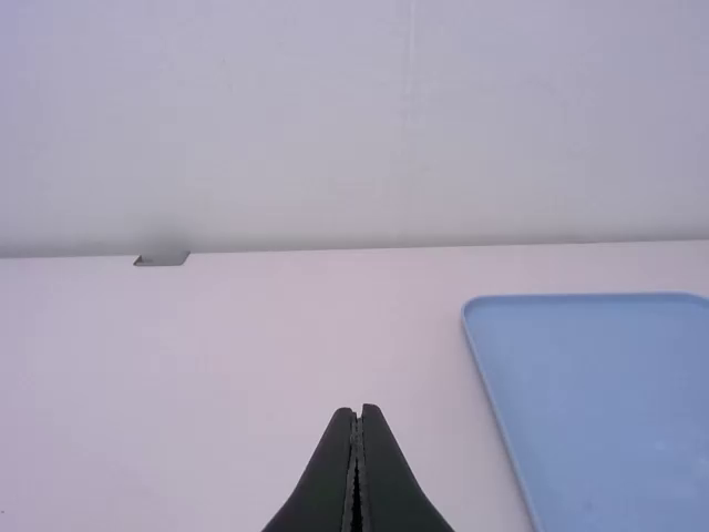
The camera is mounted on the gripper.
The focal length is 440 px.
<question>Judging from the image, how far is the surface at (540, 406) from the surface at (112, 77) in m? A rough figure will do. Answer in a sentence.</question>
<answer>The distance separating the surface at (540, 406) and the surface at (112, 77) is roughly 0.56 meters.</answer>
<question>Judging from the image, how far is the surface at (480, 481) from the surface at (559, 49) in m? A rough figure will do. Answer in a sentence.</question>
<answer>The distance separating the surface at (480, 481) and the surface at (559, 49) is roughly 0.46 meters.</answer>
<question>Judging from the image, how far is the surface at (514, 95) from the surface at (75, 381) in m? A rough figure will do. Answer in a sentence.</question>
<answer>The distance separating the surface at (514, 95) and the surface at (75, 381) is roughly 0.54 meters.</answer>
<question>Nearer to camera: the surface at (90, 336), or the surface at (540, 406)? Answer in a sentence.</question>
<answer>Between the surface at (90, 336) and the surface at (540, 406), the lens is nearest to the surface at (540, 406).</answer>
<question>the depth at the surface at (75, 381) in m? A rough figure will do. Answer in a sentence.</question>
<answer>The camera is separated from the surface at (75, 381) by 0.37 meters.</answer>
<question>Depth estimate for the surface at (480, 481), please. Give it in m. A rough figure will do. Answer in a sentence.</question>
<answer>The range from the camera to the surface at (480, 481) is 0.29 meters.</answer>
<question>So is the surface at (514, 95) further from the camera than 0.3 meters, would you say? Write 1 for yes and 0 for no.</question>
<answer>1</answer>
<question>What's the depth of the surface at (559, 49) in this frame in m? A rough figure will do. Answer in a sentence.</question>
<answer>The estimated depth of the surface at (559, 49) from the camera is 0.49 meters.</answer>
